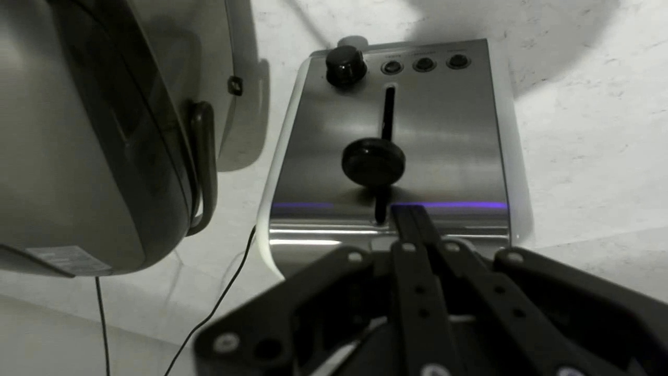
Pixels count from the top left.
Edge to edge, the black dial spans 1.1 inches.
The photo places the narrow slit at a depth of 9.9 inches.
